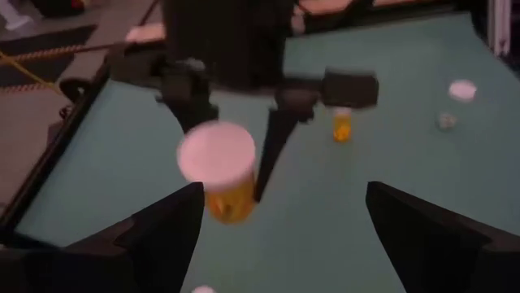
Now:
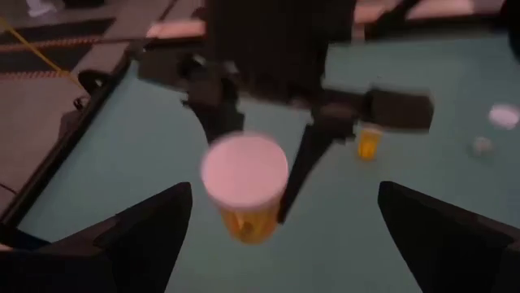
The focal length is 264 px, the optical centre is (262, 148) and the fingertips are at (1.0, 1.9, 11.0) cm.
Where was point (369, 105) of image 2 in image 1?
[323, 87]
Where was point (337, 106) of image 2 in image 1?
[296, 91]
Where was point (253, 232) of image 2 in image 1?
[232, 213]
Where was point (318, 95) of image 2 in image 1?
[278, 83]
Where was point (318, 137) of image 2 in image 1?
[282, 120]
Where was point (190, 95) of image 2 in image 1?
[163, 93]
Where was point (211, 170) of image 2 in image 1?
[188, 157]
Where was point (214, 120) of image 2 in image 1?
[188, 114]
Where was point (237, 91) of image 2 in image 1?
[209, 87]
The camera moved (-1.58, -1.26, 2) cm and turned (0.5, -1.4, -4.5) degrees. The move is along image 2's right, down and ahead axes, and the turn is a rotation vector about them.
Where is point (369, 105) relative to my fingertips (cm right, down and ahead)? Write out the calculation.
Match in image 1: (323, 87)
Lens distortion: small
With the camera's turn undone = (323, 87) rotated by (-0.5, 1.4, 4.5) degrees = (334, 94)
Disparity in x = 334 - 369 = -35 px
Pixels from centre = 334 - 262 = 72 px
Depth = (focal length · move right - pixels from centre · move ahead) / disparity = (264 · (-1.58) - 72 · 2) / (-35) = (-417.12 - 144) / (-35) = -561.12 / (-35) = 16.0 cm
Right of the camera = (x - centre x) · depth / focal length = (369 - 262) · 16.0 / 264 = 6.5 cm
Down from the camera = (y - centre y) · depth / focal length = (105 - 148) · 16.0 / 264 = -2.6 cm
From the fingertips = (right, down, depth) - fingertips = (6.5, -2.6, 16.0) - (1.0, 1.9, 11.0) = (5.5, -4.5, 5.0) cm
Between the fingers? no
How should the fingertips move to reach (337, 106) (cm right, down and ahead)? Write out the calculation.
Match in image 1: (296, 91)
Lens distortion: small
With the camera's turn undone = (296, 91) rotated by (-0.5, 1.4, 4.5) degrees = (307, 96)
Disparity in x = 307 - 337 = -30 px
Pixels from centre = 307 - 262 = 45 px
Depth = (focal length · move right - pixels from centre · move ahead) / disparity = (264 · (-1.58) - 45 · 2) / (-30) = (-417.12 - 90) / (-30) = -507.12 / (-30) = 16.9 cm
Right of the camera = (x - centre x) · depth / focal length = (337 - 262) · 16.9 / 264 = 4.8 cm
Down from the camera = (y - centre y) · depth / focal length = (106 - 148) · 16.9 / 264 = -2.7 cm
From the fingertips = (right, down, depth) - fingertips = (4.8, -2.7, 16.9) - (1.0, 1.9, 11.0) = (3.8, -4.6, 5.9) cm
Between the fingers? no
